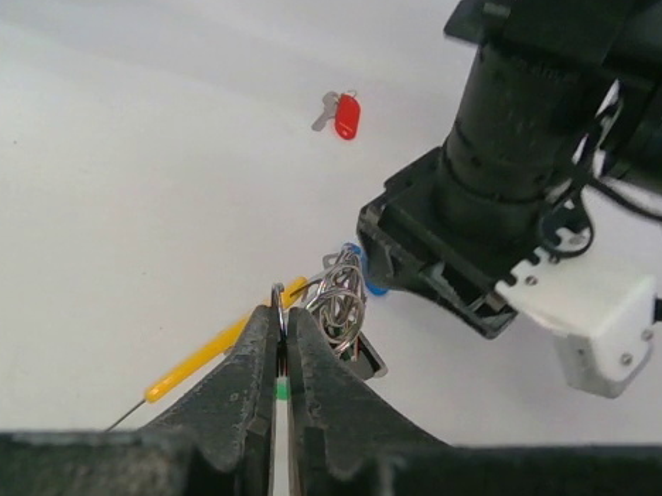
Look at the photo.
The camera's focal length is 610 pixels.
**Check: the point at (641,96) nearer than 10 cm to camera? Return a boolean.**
False

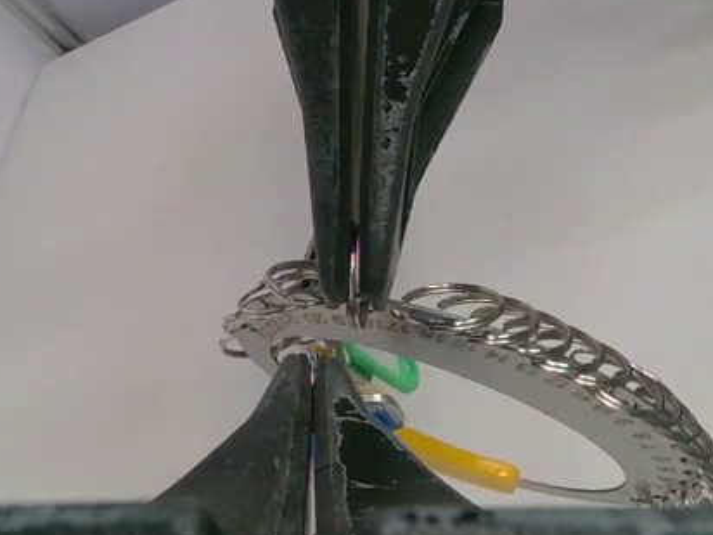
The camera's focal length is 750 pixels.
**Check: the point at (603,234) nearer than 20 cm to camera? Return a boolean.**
False

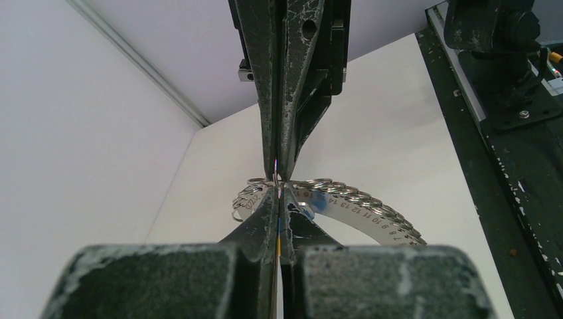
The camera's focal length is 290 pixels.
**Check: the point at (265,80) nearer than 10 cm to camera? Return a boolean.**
False

